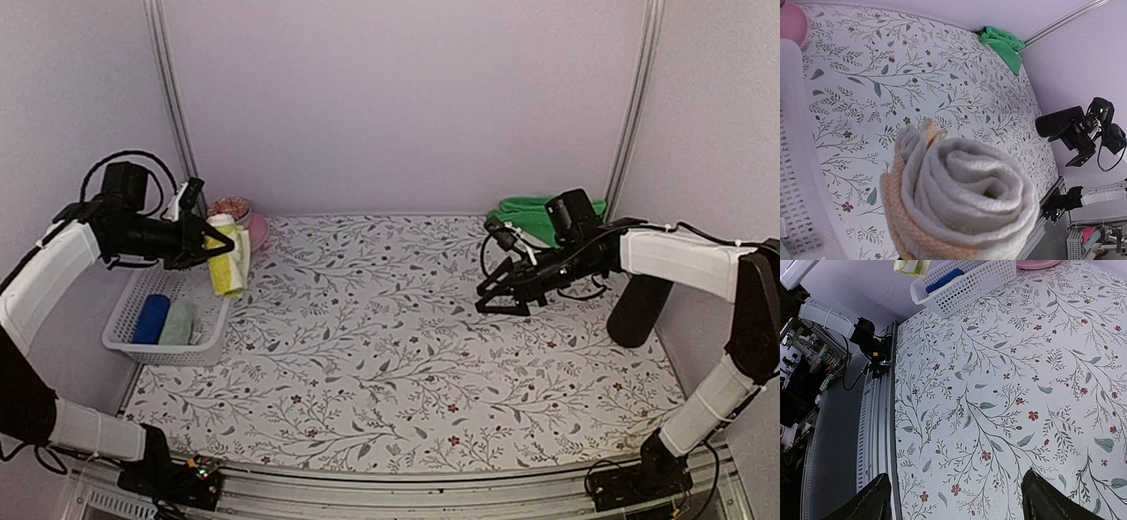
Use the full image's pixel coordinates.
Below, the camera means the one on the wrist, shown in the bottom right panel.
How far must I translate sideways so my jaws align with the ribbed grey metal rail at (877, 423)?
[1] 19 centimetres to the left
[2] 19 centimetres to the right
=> 1
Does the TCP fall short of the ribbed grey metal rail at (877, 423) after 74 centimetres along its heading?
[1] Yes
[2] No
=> 2
